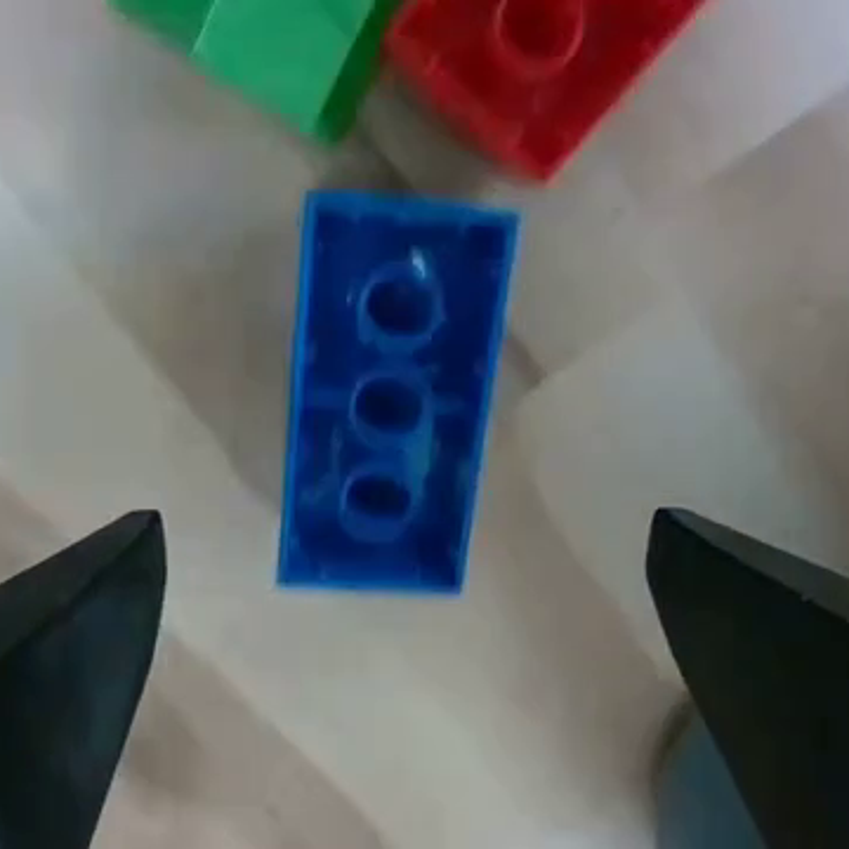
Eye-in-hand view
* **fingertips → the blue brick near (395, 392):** 2.7 cm.
